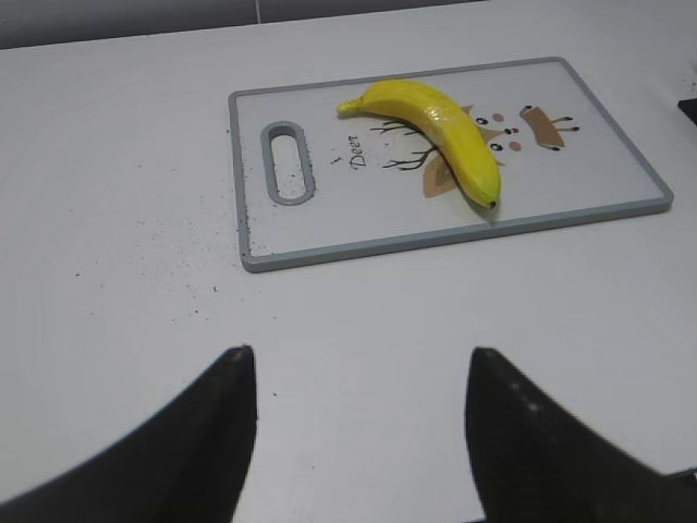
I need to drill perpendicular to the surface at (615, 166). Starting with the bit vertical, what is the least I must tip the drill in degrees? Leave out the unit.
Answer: 1
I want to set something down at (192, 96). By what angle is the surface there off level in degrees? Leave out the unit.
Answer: 0
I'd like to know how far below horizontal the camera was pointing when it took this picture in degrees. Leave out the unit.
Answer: 53
